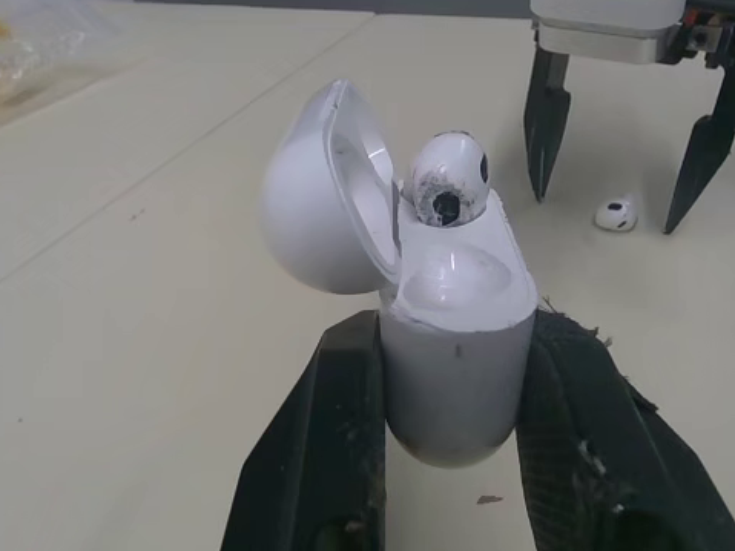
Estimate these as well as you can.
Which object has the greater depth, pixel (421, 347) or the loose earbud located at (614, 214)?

The loose earbud located at (614, 214)

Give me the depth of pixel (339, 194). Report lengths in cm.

7.4 cm

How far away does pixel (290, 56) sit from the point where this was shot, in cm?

49.3 cm

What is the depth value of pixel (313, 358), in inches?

3.0 in

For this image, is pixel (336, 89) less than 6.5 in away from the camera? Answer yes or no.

Yes

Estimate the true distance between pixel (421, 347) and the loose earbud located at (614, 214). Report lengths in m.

0.220 m

